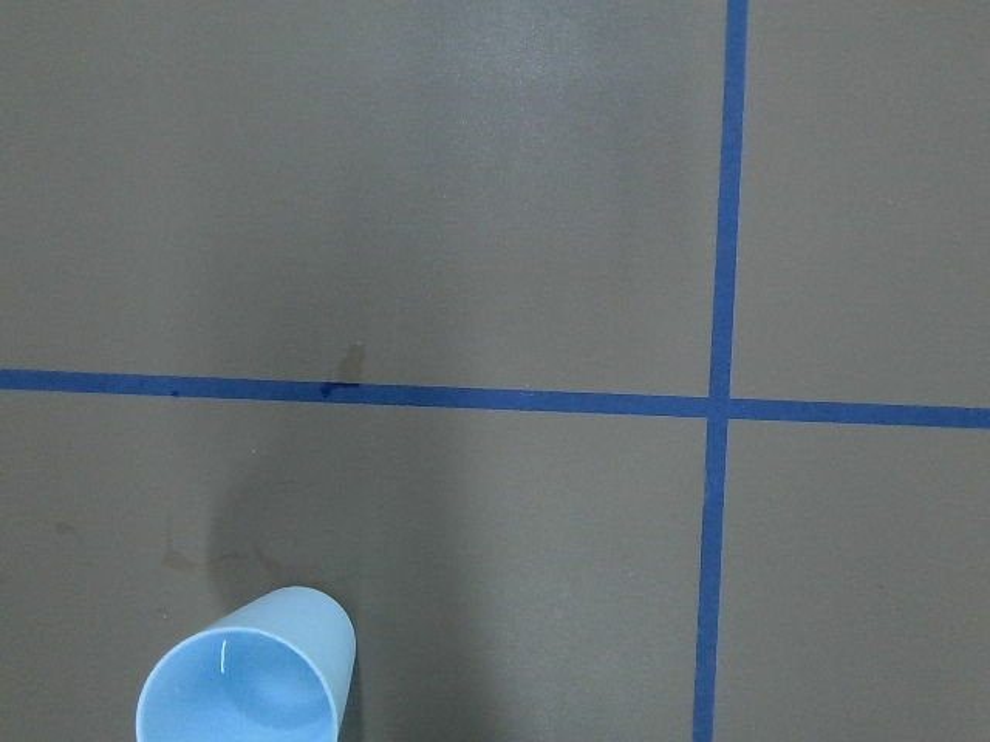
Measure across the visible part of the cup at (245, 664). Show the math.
Actual span ≈ 8.0 cm
Edges: (157, 664), (351, 664)
Span in the image = 351 - 157 = 194 px
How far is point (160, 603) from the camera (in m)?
0.352
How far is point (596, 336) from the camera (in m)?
0.344
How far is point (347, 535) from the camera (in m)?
0.349
